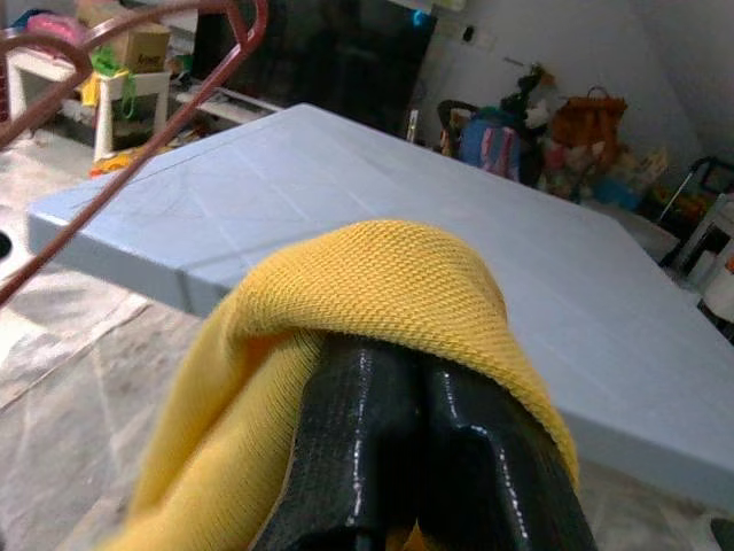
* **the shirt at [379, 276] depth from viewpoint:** 72 mm
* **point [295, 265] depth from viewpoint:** 80 mm
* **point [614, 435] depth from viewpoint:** 382 mm
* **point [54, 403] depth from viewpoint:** 1014 mm
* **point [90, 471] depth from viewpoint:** 921 mm
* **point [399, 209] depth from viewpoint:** 647 mm
